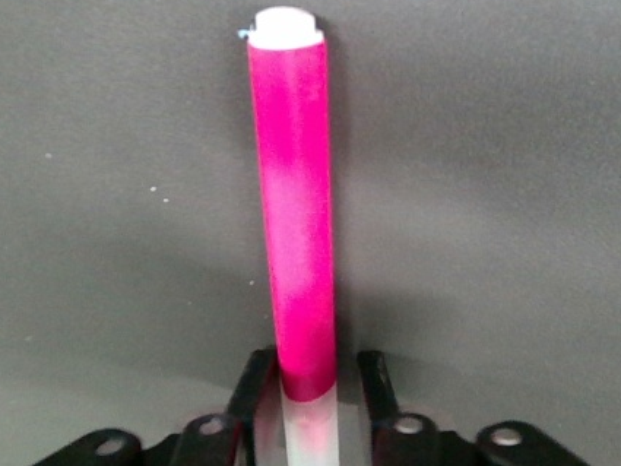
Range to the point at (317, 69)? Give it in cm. about 11.1 cm
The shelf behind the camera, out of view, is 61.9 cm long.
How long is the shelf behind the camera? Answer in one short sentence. The shelf behind the camera is 61.9 cm long.
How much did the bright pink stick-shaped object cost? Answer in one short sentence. I can't tell what it cost from the photo.
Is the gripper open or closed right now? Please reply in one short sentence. The gripper is partly open, with its two jaws held apart.
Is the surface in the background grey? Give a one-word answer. Yes
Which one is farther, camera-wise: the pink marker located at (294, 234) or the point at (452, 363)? the point at (452, 363)
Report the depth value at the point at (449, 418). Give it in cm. about 16.3 cm
